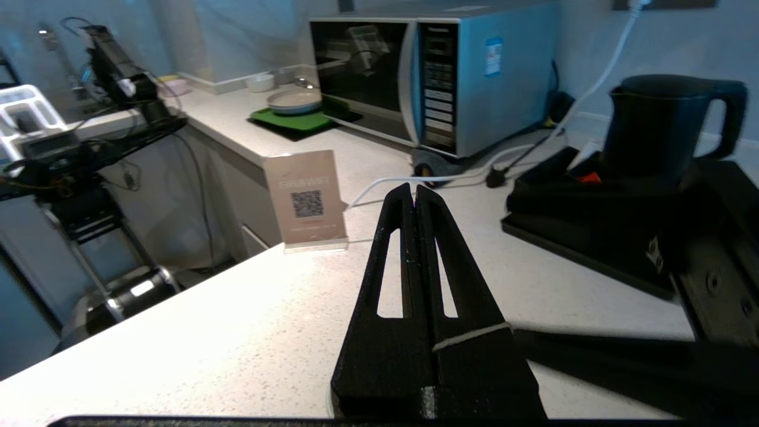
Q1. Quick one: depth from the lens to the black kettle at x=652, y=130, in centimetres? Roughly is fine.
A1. ~56 cm.

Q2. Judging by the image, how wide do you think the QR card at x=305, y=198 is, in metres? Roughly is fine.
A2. ~0.10 m.

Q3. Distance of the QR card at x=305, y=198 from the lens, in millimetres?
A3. ~575 mm.

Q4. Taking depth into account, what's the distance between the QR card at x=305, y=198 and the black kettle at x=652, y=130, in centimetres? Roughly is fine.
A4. ~52 cm.

